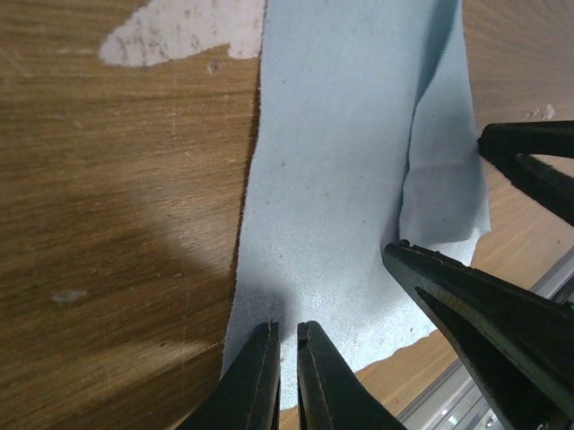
In the gripper's forward direction, the gap from the tips to the light blue cloth at (x=368, y=105) measures 28 mm.
Centering the tool tip on the light blue cloth at (x=368, y=105) calls for a sideways translation of 22 mm to the right.
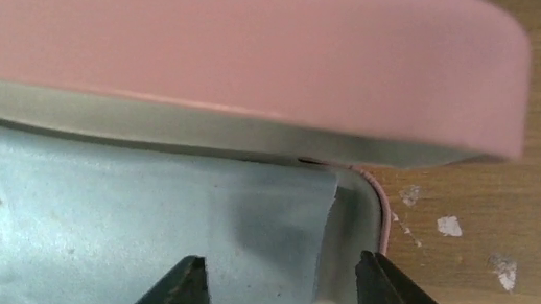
In the gripper's forward direction, the gap from the tips to the light blue cloth at (x=65, y=229) measures 20 mm.
Centering the tool tip on the light blue cloth at (x=65, y=229) calls for a sideways translation of 62 mm to the left.
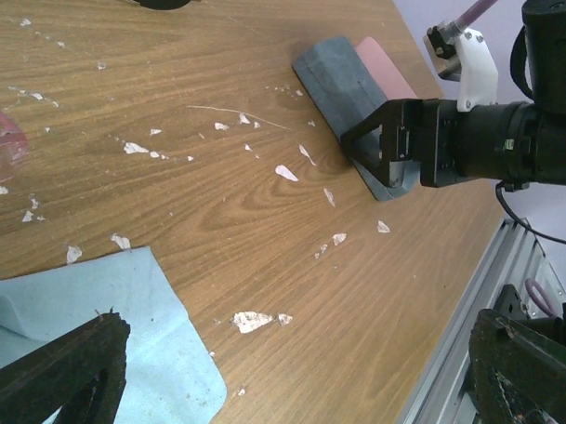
In the gripper's forward direction, the gap from the tips to the light blue cloth at (x=174, y=381) measures 57 mm.
Centering the tool tip on the light blue cloth at (x=174, y=381) calls for a sideways translation of 63 mm to the left.
